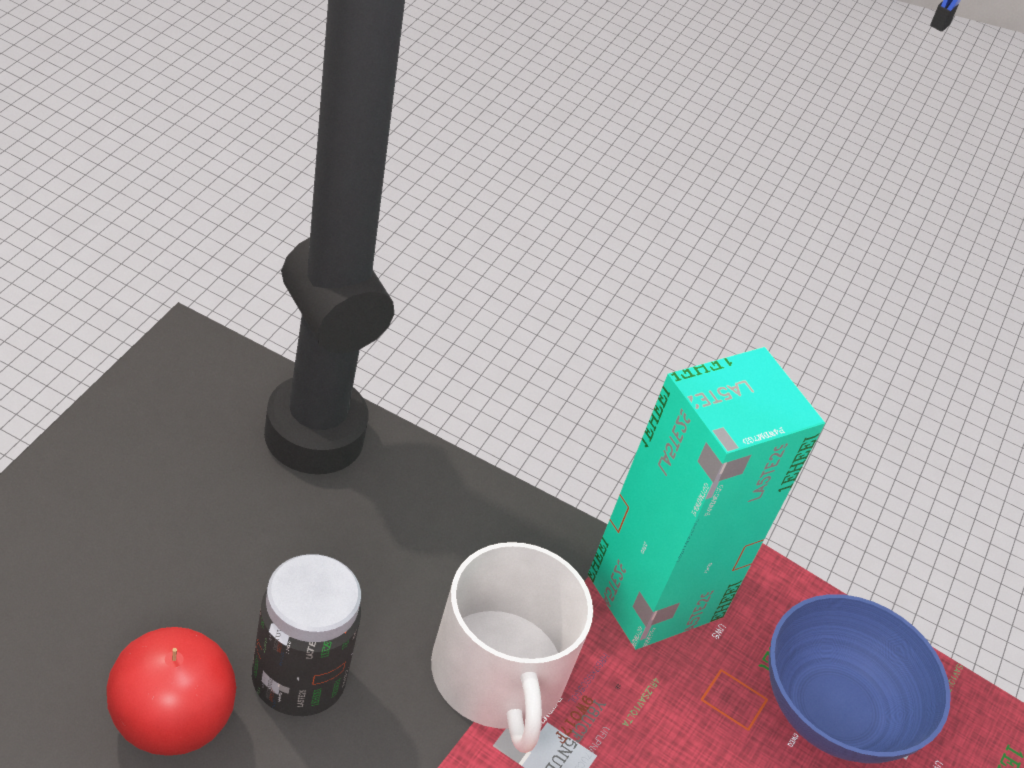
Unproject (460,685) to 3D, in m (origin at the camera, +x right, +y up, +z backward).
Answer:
(-0.032, -0.190, -0.970)

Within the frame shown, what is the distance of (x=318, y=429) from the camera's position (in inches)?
42.59

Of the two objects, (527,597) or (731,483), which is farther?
(527,597)

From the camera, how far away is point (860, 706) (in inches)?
41.30

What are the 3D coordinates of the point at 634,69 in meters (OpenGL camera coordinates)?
(0.220, 0.566, -2.772)

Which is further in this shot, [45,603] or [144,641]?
[45,603]

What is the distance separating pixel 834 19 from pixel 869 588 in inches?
54.80

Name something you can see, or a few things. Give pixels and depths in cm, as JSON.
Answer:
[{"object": "bowl", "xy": [857, 679], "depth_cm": 106.3}, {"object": "jar", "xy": [306, 635], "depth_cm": 89.9}]

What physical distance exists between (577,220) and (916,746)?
1.558 m

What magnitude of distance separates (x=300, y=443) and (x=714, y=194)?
161.4 cm

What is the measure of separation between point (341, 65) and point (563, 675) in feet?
1.303

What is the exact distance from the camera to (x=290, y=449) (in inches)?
42.52

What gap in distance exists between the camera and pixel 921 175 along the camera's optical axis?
2726 millimetres

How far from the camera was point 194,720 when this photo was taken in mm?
892

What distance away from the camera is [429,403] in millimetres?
2126

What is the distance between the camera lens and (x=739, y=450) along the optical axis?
2.961 ft

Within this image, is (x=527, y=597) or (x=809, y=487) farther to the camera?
(x=809, y=487)

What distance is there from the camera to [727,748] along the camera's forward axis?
1010 millimetres
